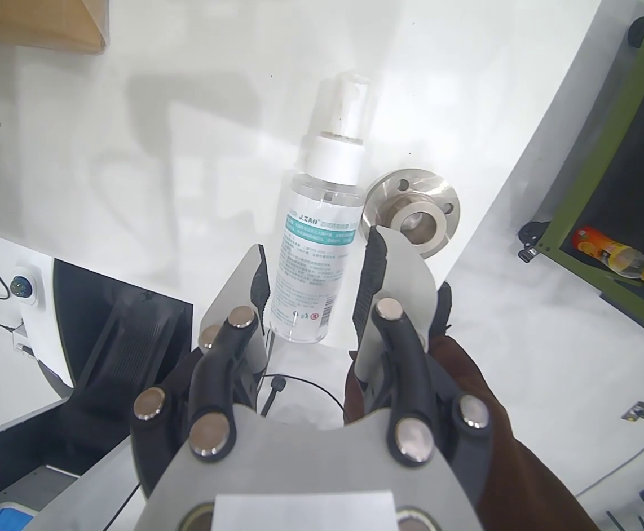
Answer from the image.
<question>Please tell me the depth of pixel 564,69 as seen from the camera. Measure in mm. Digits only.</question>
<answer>120</answer>
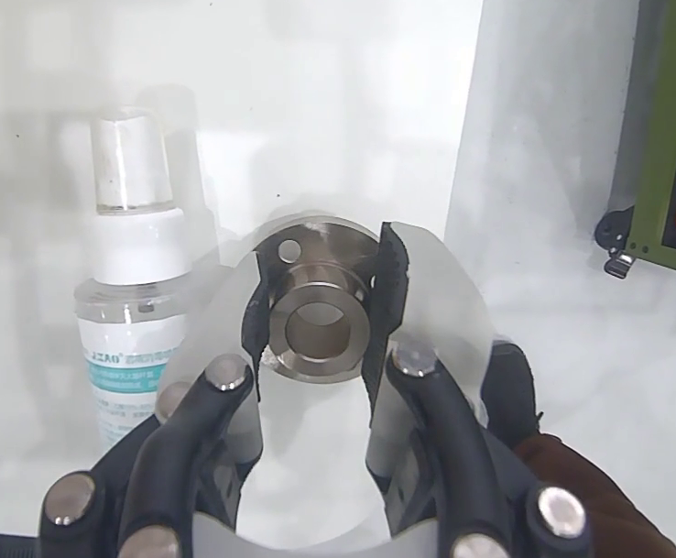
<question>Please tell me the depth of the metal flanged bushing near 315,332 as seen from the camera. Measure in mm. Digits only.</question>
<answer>127</answer>
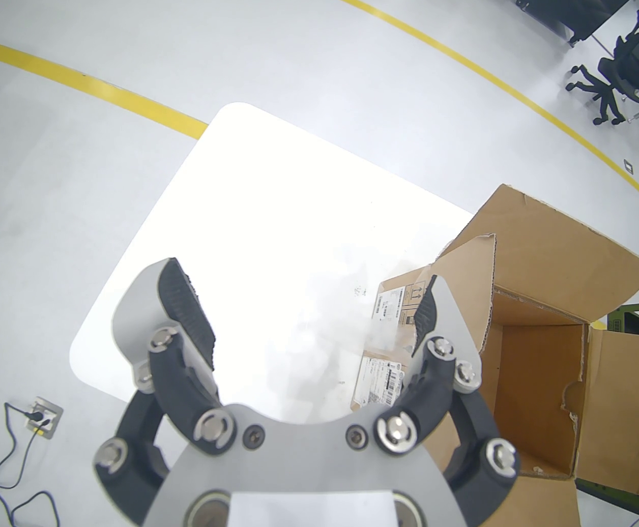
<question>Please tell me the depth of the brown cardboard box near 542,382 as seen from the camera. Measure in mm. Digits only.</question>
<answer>403</answer>
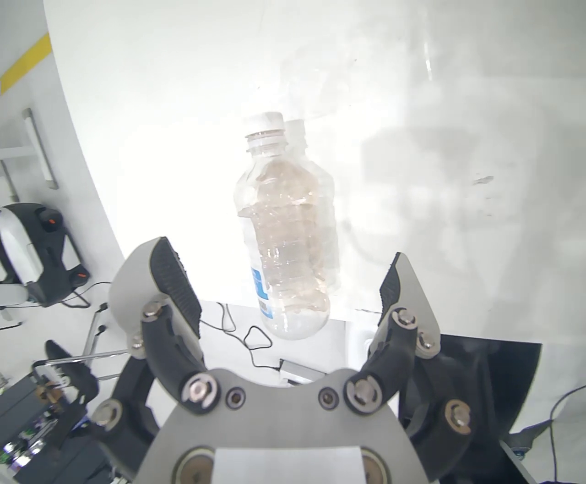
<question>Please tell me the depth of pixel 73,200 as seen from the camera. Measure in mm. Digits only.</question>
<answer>1281</answer>
